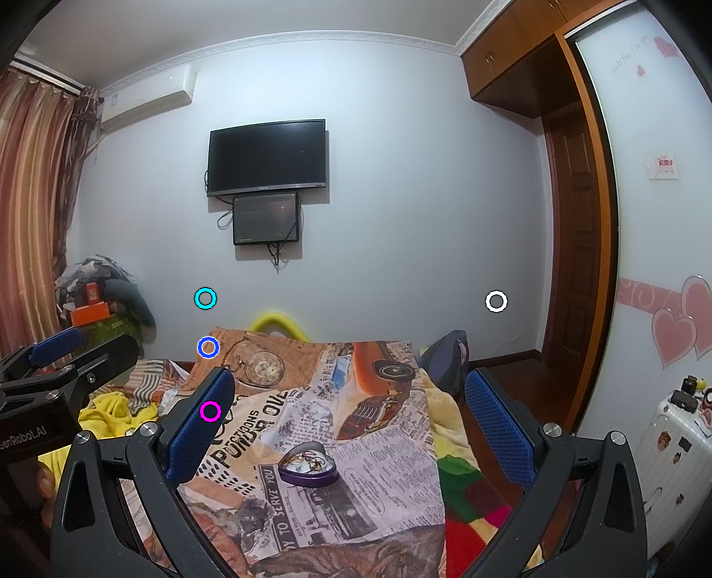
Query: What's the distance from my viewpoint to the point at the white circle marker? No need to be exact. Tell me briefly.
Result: Close to 1.8 metres.
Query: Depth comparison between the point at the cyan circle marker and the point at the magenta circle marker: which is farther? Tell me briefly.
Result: The point at the cyan circle marker is deeper.
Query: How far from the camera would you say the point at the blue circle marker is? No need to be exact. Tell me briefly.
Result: Roughly 0.9 metres.
